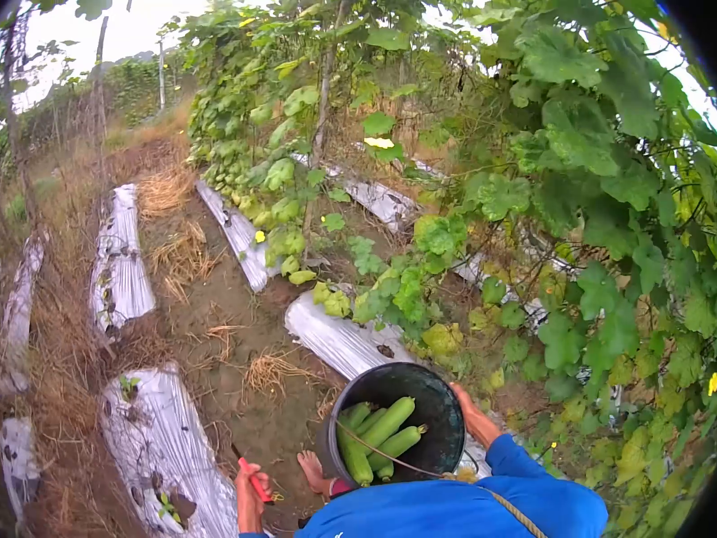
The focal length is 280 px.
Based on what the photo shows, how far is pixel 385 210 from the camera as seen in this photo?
9.398 feet

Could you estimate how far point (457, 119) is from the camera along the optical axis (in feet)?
2.55

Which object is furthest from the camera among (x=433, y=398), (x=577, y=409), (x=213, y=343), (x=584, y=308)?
(x=213, y=343)

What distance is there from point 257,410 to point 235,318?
0.66 m

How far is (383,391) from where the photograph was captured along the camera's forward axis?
2.257ft

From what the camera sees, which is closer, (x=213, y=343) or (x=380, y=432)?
(x=380, y=432)

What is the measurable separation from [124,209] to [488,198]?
3.46 m

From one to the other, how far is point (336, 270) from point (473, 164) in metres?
1.20

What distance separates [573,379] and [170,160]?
4.91m

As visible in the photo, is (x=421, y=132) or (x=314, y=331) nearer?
(x=421, y=132)

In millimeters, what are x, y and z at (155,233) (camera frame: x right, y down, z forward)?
(-1925, -367, 2089)

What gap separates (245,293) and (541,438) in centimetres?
202.2

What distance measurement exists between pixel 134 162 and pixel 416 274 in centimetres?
518.8

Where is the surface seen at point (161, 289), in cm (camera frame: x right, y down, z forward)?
(-153.2, 14.9, 174.2)

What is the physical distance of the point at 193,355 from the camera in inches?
54.72

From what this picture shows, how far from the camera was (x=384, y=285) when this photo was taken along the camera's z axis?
1.09 m

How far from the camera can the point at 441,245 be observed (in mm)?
762

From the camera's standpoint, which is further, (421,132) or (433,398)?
(421,132)

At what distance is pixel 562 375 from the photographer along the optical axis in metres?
0.71

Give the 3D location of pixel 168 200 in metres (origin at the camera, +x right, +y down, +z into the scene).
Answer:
(-2.161, -0.821, 2.546)

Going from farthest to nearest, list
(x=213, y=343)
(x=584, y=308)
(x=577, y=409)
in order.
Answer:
(x=213, y=343) > (x=577, y=409) > (x=584, y=308)

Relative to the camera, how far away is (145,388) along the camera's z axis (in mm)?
1069

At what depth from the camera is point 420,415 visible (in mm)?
651
